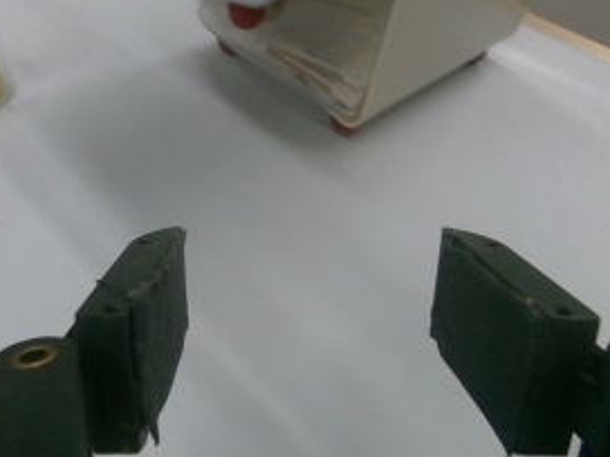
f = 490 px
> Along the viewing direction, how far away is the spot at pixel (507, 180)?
25.5 cm or so.
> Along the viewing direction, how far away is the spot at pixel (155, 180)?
21.8 cm or so.
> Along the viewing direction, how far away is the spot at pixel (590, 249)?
23.3 cm or so.
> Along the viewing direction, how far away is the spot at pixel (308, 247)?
20.8 cm or so.
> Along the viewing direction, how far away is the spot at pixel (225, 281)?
19.1 cm or so.
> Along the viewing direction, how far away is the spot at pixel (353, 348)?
18.2 cm or so.
